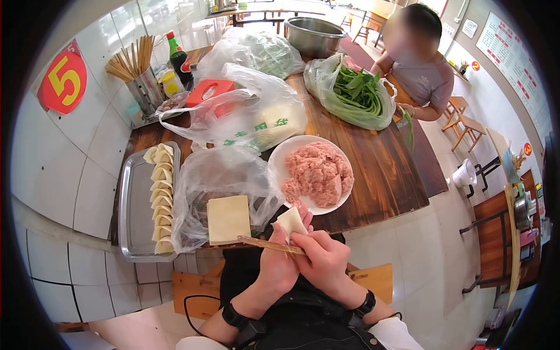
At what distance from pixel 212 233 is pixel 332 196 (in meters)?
0.27

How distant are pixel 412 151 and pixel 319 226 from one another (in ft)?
1.95

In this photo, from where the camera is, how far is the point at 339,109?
0.49m

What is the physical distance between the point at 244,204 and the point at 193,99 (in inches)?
13.38

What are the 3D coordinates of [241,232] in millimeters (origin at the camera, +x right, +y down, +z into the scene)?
(-89, 114, 355)

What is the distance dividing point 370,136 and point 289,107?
32.1 cm

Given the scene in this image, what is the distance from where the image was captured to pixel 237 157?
36.2 centimetres

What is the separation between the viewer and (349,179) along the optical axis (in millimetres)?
379

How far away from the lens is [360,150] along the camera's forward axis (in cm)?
47.5

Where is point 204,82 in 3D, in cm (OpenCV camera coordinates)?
(-24.9, -29.6, 46.0)

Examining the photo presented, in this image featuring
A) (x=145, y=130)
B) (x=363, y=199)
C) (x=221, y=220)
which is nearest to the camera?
(x=221, y=220)

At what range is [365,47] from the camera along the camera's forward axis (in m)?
2.72

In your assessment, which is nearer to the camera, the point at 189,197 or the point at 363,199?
the point at 189,197

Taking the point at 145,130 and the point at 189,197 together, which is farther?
the point at 145,130

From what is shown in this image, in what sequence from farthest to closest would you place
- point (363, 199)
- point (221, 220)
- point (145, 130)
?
point (145, 130) > point (363, 199) > point (221, 220)

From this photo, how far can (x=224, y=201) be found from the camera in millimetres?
380

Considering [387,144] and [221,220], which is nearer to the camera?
[221,220]

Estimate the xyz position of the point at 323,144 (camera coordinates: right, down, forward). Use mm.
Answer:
(91, -77, 405)

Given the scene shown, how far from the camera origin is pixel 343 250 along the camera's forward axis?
0.880 ft

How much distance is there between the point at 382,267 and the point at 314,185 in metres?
0.59

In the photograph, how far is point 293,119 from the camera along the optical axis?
0.35m

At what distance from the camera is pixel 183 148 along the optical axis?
0.44m

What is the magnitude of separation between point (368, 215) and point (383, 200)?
0.07m
